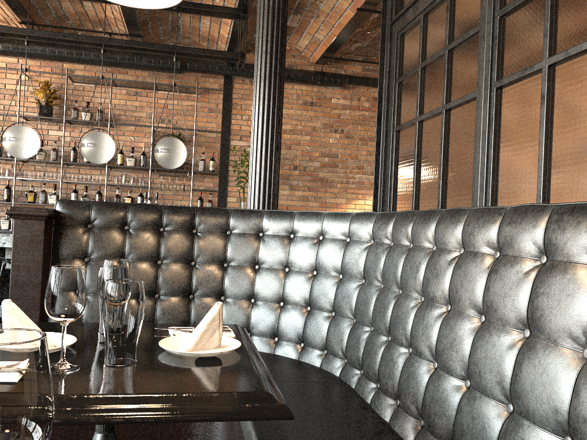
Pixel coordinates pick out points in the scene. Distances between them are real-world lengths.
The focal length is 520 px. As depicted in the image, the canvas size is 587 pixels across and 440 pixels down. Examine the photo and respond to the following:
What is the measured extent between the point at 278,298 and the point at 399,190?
1.09 metres

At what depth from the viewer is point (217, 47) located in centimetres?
727

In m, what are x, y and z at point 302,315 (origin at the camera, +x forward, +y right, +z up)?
(2.50, 0.04, -0.46)

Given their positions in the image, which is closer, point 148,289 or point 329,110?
point 148,289

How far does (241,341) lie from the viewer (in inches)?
64.3

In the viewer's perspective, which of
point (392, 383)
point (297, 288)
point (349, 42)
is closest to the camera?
point (392, 383)

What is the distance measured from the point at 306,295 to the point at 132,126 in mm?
5674

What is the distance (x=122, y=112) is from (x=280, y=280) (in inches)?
220

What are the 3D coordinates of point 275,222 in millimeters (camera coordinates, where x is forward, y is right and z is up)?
(2715, -93, -15)

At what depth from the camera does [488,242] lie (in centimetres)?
142

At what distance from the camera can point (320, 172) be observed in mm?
7532

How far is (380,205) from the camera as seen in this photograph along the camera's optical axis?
11.4 feet

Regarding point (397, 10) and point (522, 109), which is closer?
point (522, 109)

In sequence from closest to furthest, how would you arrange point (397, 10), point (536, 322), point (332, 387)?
point (536, 322) → point (332, 387) → point (397, 10)

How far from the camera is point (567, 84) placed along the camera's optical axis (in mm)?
1810

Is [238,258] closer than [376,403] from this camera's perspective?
No

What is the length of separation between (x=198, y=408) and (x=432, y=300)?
85cm

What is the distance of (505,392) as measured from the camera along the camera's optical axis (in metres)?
1.20

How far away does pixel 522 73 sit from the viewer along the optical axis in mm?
2031

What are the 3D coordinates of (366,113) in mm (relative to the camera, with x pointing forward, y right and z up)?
(7655, 1065, 1570)

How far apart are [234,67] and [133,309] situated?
243 inches

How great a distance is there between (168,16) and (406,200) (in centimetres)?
474

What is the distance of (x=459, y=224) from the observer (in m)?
1.58
